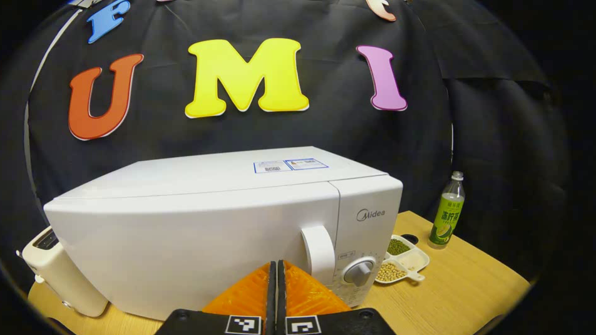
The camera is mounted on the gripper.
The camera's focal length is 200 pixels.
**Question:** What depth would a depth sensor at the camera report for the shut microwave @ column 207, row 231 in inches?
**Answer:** approx. 4.9 inches

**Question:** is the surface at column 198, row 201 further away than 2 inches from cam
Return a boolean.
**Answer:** true

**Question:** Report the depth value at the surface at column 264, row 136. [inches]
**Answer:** approx. 20.2 inches

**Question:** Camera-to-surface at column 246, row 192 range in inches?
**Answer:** approx. 5.6 inches

